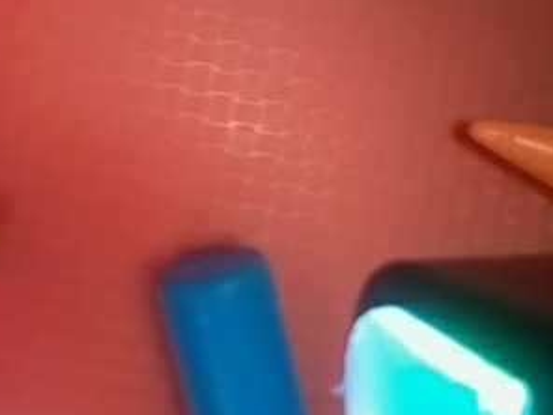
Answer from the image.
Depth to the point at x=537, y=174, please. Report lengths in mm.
198 millimetres
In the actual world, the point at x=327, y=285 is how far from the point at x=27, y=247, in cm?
9.2 centimetres
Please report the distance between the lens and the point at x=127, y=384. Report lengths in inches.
7.4 inches
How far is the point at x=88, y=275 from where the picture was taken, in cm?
18.3 centimetres
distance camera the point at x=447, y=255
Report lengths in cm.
20.5 centimetres
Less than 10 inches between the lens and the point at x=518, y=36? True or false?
true
